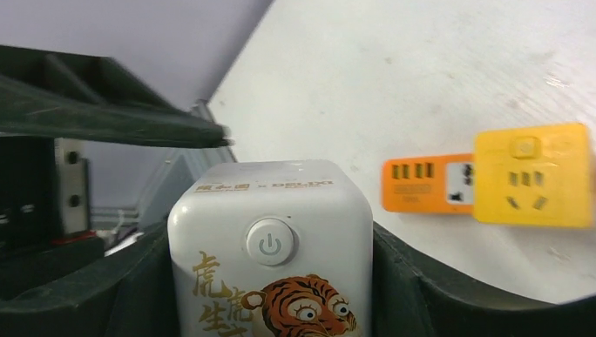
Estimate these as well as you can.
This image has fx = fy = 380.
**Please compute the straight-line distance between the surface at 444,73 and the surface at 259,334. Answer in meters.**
0.330m

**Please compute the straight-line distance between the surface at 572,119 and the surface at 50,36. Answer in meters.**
0.559m

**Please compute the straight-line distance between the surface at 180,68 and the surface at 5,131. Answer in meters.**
0.513m

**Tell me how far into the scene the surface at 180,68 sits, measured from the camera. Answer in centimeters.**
58.7cm

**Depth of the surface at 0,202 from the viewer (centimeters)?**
14.6cm

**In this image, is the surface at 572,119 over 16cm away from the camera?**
yes

